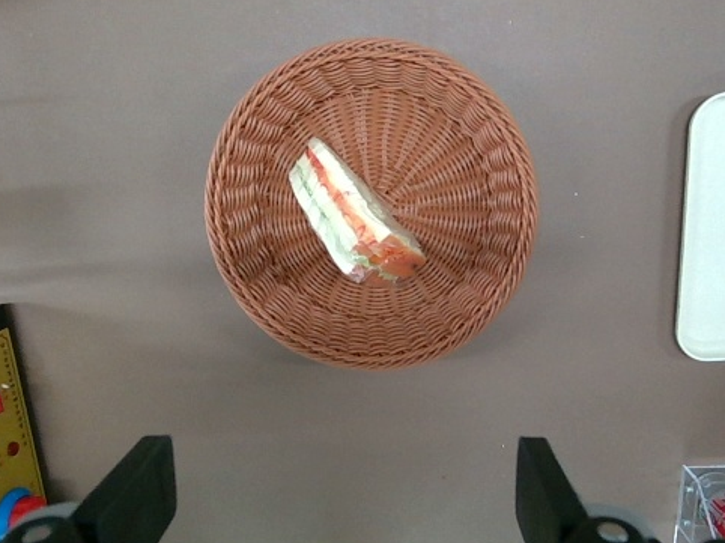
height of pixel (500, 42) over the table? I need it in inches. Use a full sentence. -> Relative to the table, the height of pixel (500, 42) is 0.0 in.
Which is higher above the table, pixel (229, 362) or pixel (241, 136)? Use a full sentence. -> The one that's higher is pixel (241, 136).
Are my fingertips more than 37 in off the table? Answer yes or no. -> no
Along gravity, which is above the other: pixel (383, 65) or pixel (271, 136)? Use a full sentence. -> Of pixel (383, 65) and pixel (271, 136), pixel (383, 65) is higher.
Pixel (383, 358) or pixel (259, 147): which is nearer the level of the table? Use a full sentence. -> The one that's lower is pixel (259, 147).
